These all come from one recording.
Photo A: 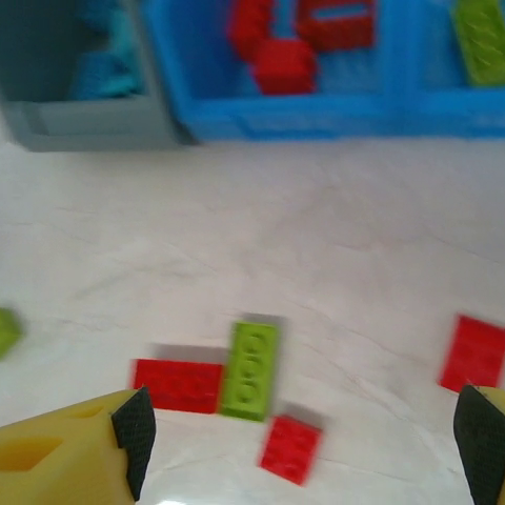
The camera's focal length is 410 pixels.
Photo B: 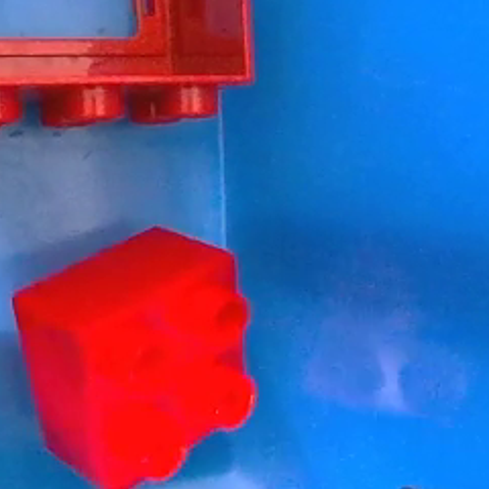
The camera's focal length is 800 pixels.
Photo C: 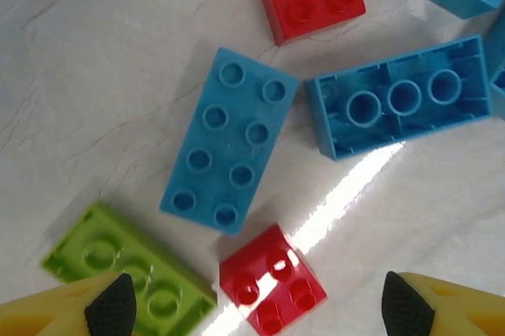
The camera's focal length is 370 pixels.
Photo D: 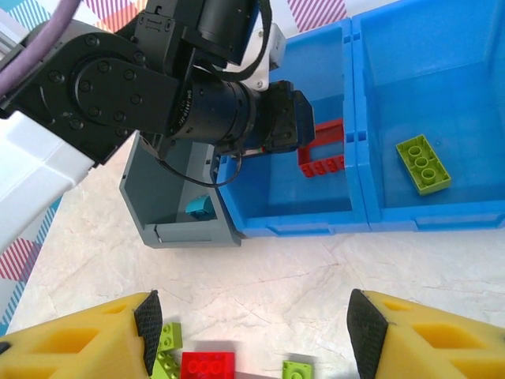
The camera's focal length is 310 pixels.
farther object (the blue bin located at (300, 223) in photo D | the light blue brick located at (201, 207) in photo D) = light blue brick
